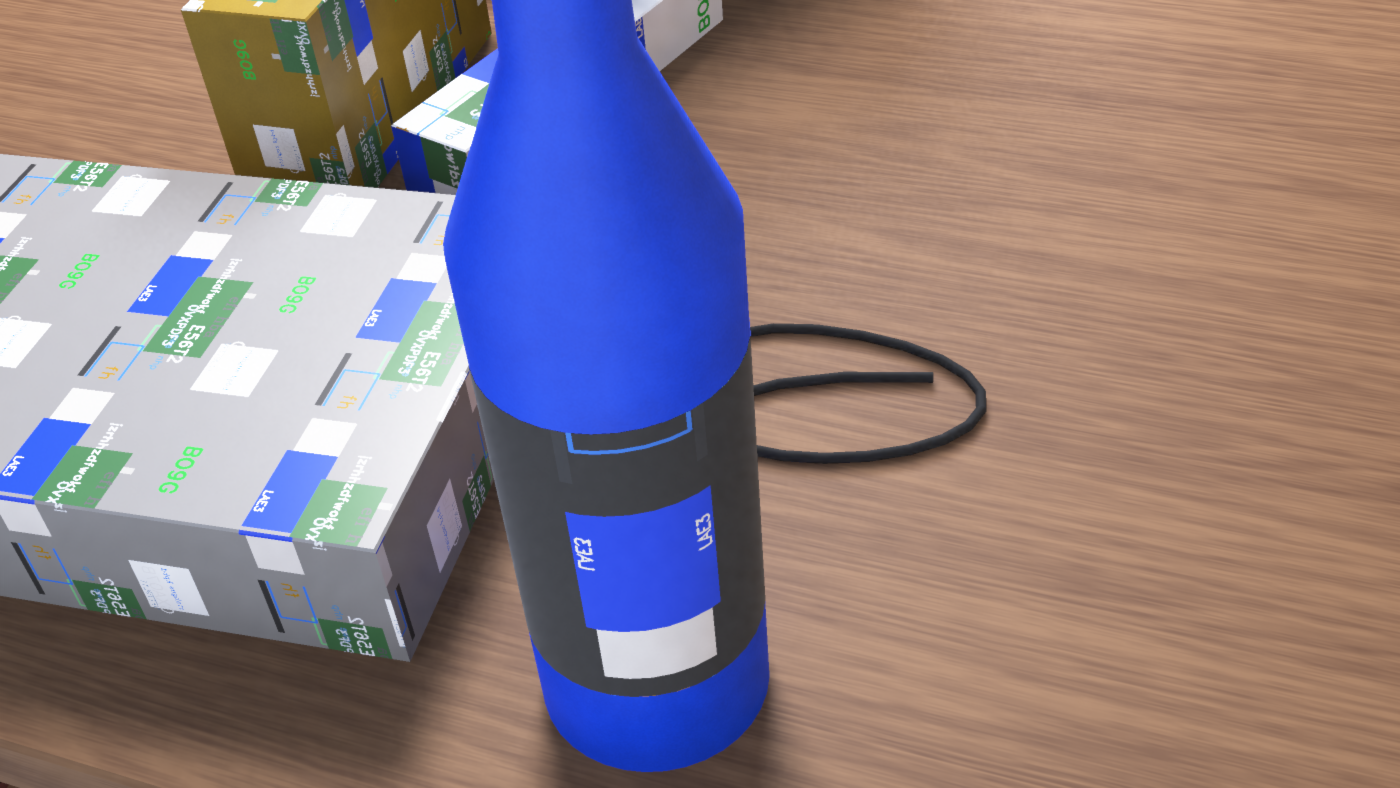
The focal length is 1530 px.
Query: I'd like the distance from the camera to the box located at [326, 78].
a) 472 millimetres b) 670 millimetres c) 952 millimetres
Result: b
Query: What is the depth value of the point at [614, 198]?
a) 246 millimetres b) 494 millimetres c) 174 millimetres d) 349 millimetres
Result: d
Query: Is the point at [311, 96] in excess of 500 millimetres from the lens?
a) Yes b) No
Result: a
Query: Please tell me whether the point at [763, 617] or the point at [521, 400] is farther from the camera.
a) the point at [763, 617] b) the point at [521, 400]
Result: a
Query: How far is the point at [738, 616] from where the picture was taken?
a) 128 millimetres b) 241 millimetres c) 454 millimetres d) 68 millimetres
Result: c
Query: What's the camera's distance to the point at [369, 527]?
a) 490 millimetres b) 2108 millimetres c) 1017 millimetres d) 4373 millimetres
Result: a
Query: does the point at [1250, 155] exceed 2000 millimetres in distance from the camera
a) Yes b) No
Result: b
